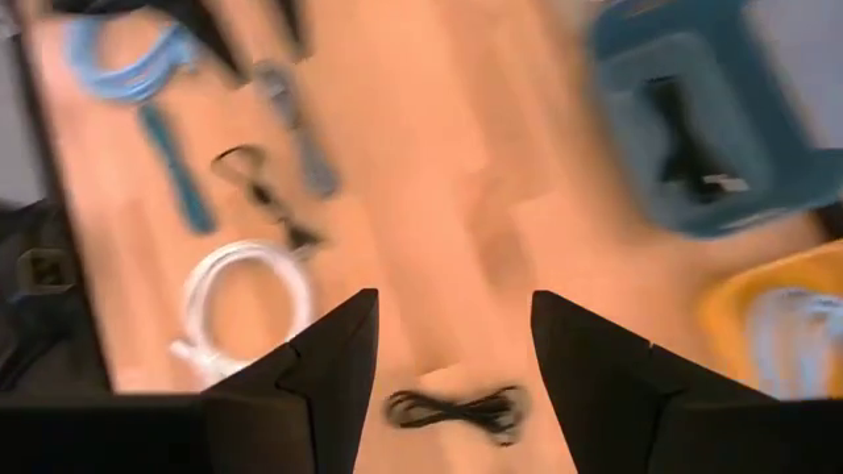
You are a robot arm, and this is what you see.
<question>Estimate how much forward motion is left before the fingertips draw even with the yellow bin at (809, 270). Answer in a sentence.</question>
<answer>Along the tool axis, the yellow bin at (809, 270) sits beyond the tool tip by 9.2 in.</answer>
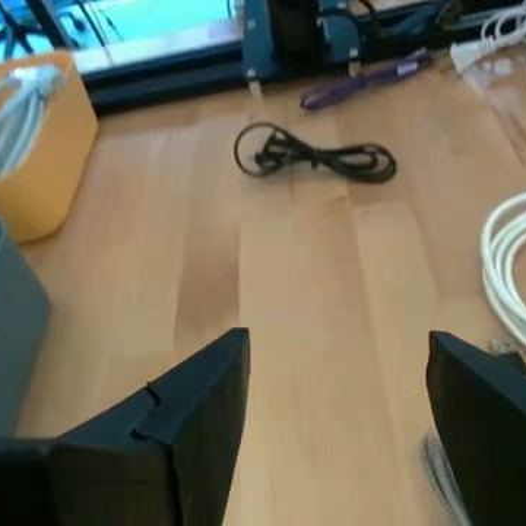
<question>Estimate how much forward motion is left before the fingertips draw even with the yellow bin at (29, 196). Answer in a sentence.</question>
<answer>Along the tool axis, the yellow bin at (29, 196) sits beyond the tool tip by 11.4 in.</answer>
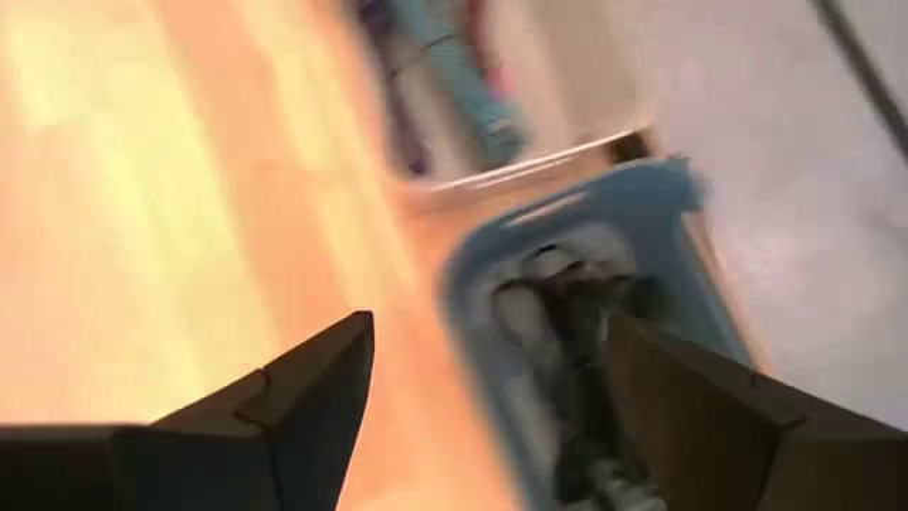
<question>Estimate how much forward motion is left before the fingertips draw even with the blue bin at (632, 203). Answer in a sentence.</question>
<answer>Along the tool axis, the blue bin at (632, 203) sits beyond the tool tip by 5.9 in.</answer>
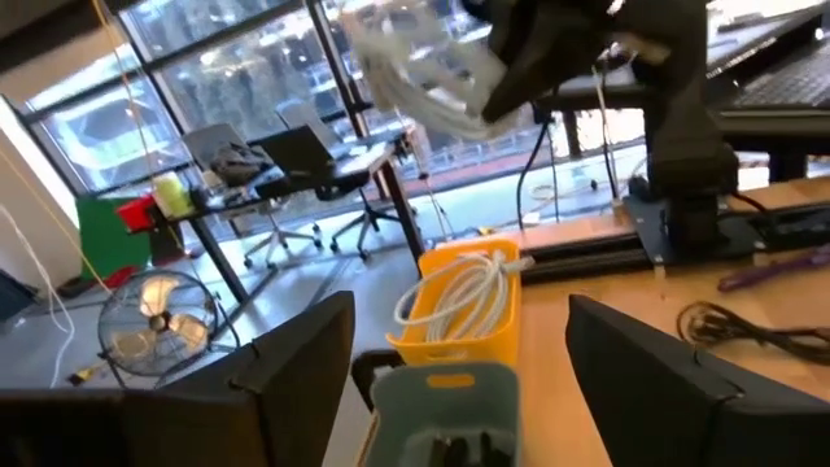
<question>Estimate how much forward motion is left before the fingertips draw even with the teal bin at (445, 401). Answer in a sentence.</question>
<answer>Along the tool axis, the teal bin at (445, 401) sits beyond the tool tip by 9.4 in.</answer>
